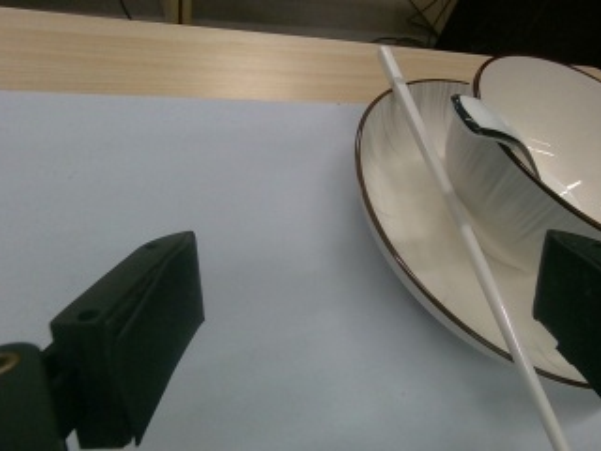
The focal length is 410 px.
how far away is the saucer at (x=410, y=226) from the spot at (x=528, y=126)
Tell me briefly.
About 3.1 inches apart.
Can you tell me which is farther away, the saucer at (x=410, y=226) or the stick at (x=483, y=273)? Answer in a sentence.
The saucer is the farther one.
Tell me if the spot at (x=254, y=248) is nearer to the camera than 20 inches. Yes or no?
Yes.
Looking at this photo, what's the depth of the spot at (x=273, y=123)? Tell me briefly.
8.9 inches or so.
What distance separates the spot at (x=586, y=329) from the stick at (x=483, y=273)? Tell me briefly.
Around 3.2 inches.
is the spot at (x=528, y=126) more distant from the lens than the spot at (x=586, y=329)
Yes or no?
Yes.
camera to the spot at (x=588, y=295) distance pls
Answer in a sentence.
The depth is 2.9 inches.
